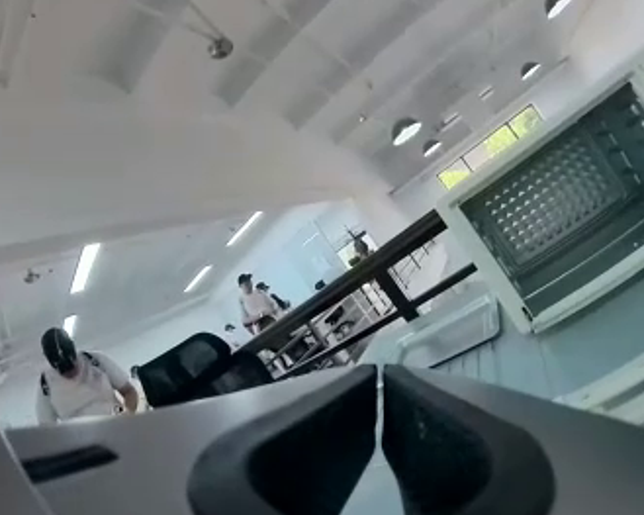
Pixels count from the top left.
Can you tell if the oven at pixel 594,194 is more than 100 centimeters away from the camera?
No.
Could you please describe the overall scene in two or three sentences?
This is a tilted view of a bright, white indoor workspace with ceiling lights and several people in the background. Two dark-padded gripper jaws fill the bottom of the view, and an open, light-framed appliance with a dark interior is on the right. Black mesh chairs and a dark railing-like bar can be seen in the middle.
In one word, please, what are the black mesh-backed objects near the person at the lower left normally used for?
Sitting
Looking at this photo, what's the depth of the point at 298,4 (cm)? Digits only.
269.5
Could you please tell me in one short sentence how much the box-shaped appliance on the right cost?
I'm afraid the photo doesn't show what it cost.
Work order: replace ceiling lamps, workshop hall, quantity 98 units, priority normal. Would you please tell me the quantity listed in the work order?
98 units
